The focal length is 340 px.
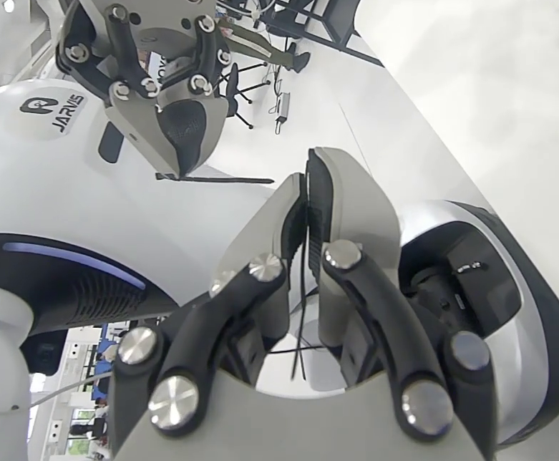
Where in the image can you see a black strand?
(300, 305)

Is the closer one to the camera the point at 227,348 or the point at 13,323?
the point at 227,348

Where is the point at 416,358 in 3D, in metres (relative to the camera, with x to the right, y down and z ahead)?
(0.026, 0.024, 0.067)

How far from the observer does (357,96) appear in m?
1.825

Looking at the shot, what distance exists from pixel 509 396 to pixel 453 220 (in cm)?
36.6

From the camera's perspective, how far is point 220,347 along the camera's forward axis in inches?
2.97

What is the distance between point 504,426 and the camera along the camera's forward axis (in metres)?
0.660

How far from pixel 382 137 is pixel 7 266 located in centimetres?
152.8

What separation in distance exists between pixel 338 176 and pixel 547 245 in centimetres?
30.5

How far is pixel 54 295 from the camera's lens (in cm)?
35.6

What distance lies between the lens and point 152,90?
0.156 metres

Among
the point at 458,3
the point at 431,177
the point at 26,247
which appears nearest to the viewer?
the point at 26,247

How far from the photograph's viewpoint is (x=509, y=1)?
13.68 inches

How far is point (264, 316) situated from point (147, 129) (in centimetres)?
12.0

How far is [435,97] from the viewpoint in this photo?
1.450 ft

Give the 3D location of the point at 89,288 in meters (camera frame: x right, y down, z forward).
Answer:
(-0.194, 0.060, 0.375)

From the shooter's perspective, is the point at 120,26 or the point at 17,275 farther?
the point at 17,275

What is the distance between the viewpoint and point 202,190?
44.5 centimetres
